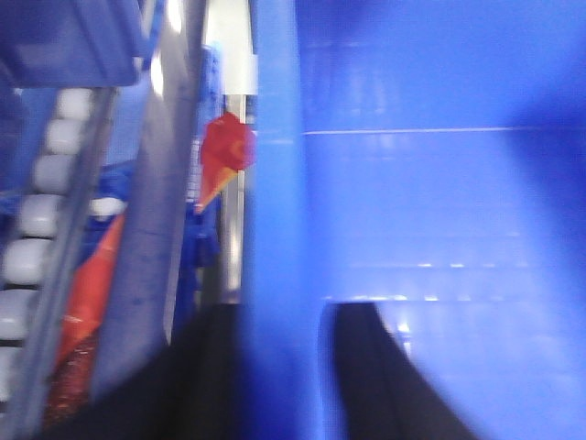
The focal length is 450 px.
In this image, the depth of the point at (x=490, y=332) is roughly 27.4 cm.
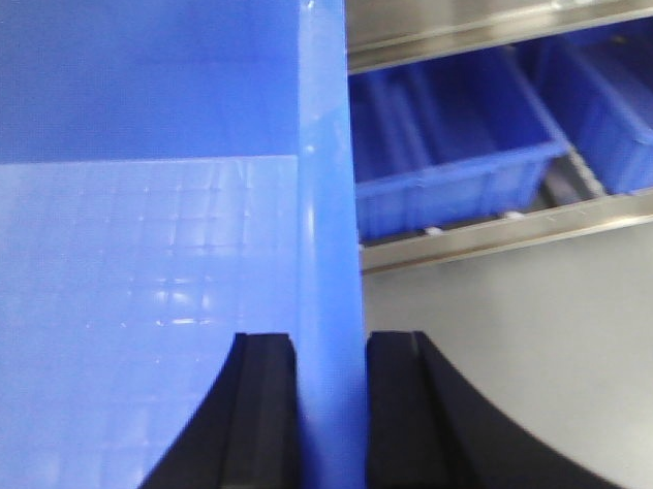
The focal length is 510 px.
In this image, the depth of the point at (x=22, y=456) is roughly 25.9 cm.
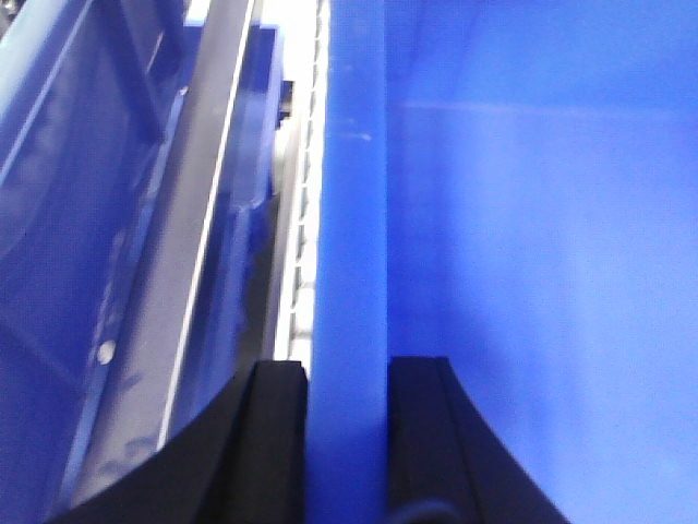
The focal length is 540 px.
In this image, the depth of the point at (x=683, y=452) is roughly 25.5 cm.
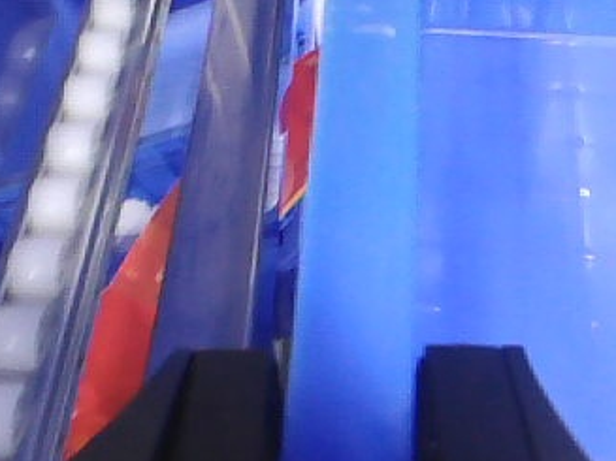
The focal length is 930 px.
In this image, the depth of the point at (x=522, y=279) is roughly 29.7 cm.
